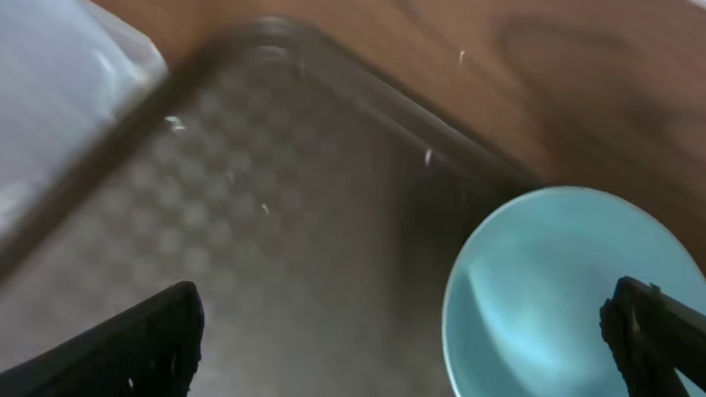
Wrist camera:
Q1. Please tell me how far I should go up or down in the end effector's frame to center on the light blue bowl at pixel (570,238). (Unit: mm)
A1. 48 down

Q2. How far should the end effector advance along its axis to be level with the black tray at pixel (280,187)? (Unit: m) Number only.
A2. 0.130

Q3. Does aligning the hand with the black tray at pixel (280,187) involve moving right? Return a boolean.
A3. false

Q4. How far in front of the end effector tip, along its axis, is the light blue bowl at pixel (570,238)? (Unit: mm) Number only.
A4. 102

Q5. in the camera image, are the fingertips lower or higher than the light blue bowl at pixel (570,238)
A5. lower

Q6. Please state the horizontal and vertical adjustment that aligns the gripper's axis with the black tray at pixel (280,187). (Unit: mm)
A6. 65 left, 34 down

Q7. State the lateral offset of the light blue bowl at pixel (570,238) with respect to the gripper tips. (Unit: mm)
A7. 86 right

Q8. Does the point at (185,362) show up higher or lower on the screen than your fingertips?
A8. lower

